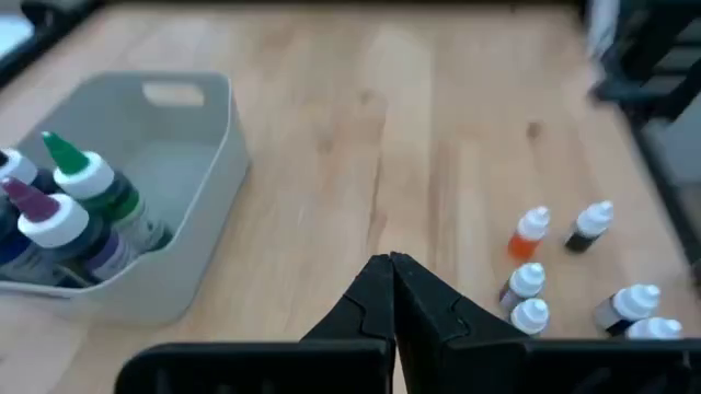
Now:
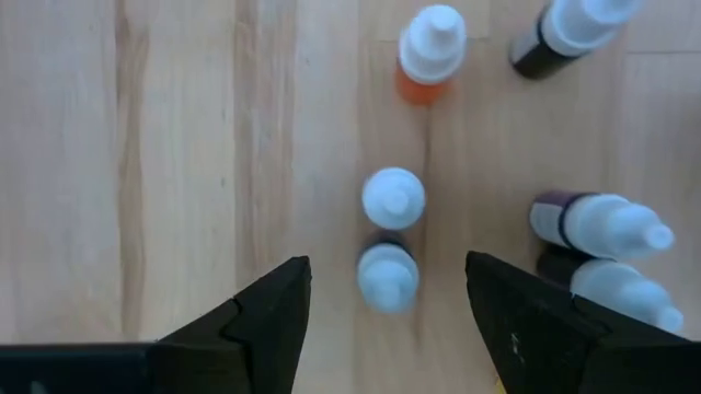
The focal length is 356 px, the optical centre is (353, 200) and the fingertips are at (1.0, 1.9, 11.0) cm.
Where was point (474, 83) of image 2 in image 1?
[547, 252]
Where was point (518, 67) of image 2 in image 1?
[568, 245]
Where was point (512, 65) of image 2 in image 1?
[564, 246]
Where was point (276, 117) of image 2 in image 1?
[449, 257]
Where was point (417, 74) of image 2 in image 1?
[529, 234]
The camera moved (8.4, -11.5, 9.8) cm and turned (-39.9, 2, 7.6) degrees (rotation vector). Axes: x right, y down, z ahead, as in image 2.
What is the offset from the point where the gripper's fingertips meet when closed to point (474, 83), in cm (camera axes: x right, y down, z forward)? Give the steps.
Same point in image 1: (547, 252)
Lens distortion: small
Corrected for the turn = (547, 252) rotated by (39.9, -2, -7.6) degrees = (553, -50)
Disparity in y = -50 - 83 = -133 px
Pixels from centre = -50 - 200 = -250 px
Depth = (focal length * move down - pixels from centre * move ahead) / disparity = (356 * (-11.5) - (-250) * 9.8) / (-133) = (-4094 - (-2450)) / (-133) = -1644 / (-133) = 12.4 cm
Right of the camera = (x - centre x) * depth / focal length = (474 - 353) * 12.4 / 356 = 4.2 cm
Down from the camera = (y - centre y) * depth / focal length = (83 - 200) * 12.4 / 356 = -4.1 cm
Offset = (right, down, depth) - fingertips = (4.2, -4.1, 12.4) - (1.0, 1.9, 11.0) = (3.2, -6.0, 1.4) cm
If I closed now, would that point be between the fingertips? no
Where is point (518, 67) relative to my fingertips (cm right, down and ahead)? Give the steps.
Same point in image 1: (568, 245)
Lens distortion: small
Corrected for the turn = (568, 245) rotated by (39.9, -2, -7.6) degrees = (580, -63)
Disparity in y = -63 - 67 = -130 px
Pixels from centre = -63 - 200 = -263 px
Depth = (focal length * move down - pixels from centre * move ahead) / disparity = (356 * (-11.5) - (-263) * 9.8) / (-130) = (-4094 - (-2577.4)) / (-130) = -1516.6 / (-130) = 11.7 cm
Right of the camera = (x - centre x) * depth / focal length = (518 - 353) * 11.7 / 356 = 5.4 cm
Down from the camera = (y - centre y) * depth / focal length = (67 - 200) * 11.7 / 356 = -4.4 cm
Offset = (right, down, depth) - fingertips = (5.4, -4.4, 11.7) - (1.0, 1.9, 11.0) = (4.4, -6.3, 0.7) cm
If I closed now, would that point be between the fingertips? no
